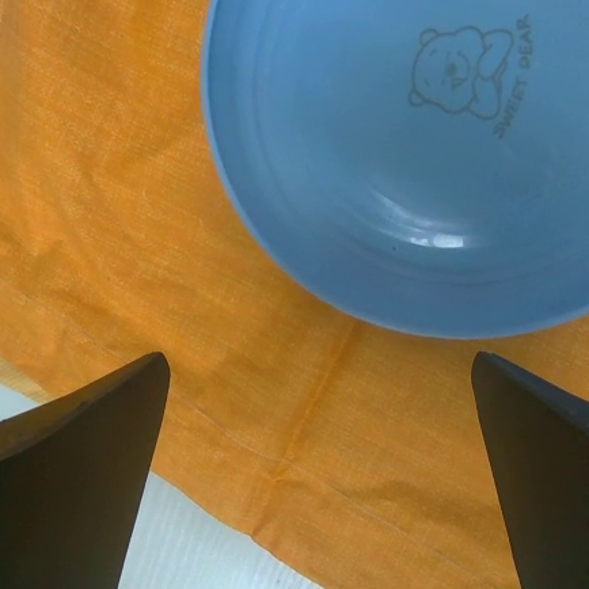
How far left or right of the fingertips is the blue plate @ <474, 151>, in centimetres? It comes to 6.1 centimetres to the right.
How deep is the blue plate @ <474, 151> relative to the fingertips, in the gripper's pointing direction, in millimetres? 94 millimetres in the pointing direction.
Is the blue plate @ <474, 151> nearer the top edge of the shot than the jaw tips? Yes.
